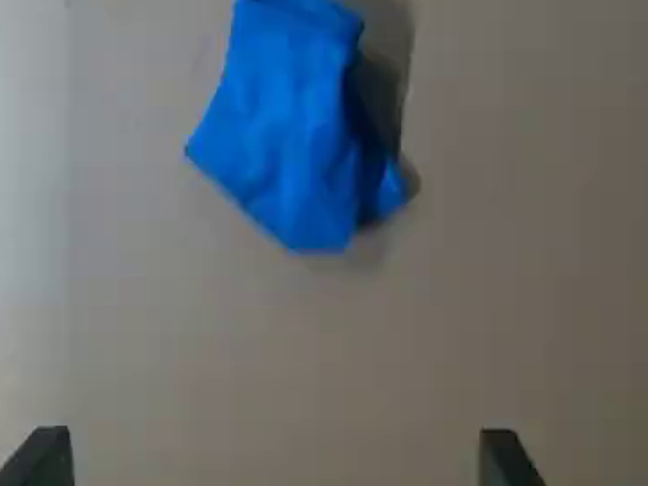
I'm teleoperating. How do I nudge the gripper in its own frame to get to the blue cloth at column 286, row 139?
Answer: left by 1.1 cm / up by 5.8 cm / forward by 25.5 cm
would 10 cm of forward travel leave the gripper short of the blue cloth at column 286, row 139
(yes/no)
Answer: yes
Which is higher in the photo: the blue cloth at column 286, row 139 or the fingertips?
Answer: the blue cloth at column 286, row 139
